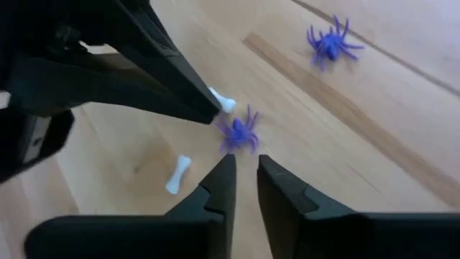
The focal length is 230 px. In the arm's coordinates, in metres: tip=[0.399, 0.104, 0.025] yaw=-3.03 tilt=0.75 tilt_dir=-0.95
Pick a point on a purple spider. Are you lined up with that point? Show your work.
Purple spider: pixel (238, 132)
Going straight down, the gripper lands at: (267, 173)
Offset right in the image ≈ -0.018 m
Offset up in the image ≈ 0.026 m
Image right, in the arm's axes = (cos(yaw), sin(yaw)) = (cos(-3.03), sin(-3.03)) = (-0.994, -0.111)
Image up, in the arm's axes = (-sin(yaw), cos(yaw)) = (0.111, -0.994)
Move = offset right * image right + offset up * image up = -0.018 * (-0.994, -0.111) + 0.026 * (0.111, -0.994) = (0.021, -0.024) m
New position = tip + move = (0.399, 0.104) + (0.021, -0.024) = (0.420, 0.080) m
Length of the move = sqrt(0.021^2 + (-0.024)^2) = 0.032 m
Lined up (within 0.02 m)? 0.032 >= 0.02, so no
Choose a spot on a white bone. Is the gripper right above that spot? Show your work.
White bone: pixel (177, 175)
Going straight down, the gripper lands at: (267, 173)
Offset right in the image ≈ -0.059 m
Offset up in the image ≈ 0.001 m
Image right, in the arm's axes = (cos(yaw), sin(yaw)) = (cos(-3.03), sin(-3.03)) = (-0.994, -0.111)
Image up, in the arm's axes = (-sin(yaw), cos(yaw)) = (0.111, -0.994)
Move = offset right * image right + offset up * image up = -0.059 * (-0.994, -0.111) + 0.001 * (0.111, -0.994) = (0.059, 0.006) m
New position = tip + move = (0.399, 0.104) + (0.059, 0.006) = (0.458, 0.110) m
Length of the move = sqrt(0.059^2 + 0.006^2) = 0.059 m
Lined up (within 0.02 m)? 0.059 >= 0.02, so no
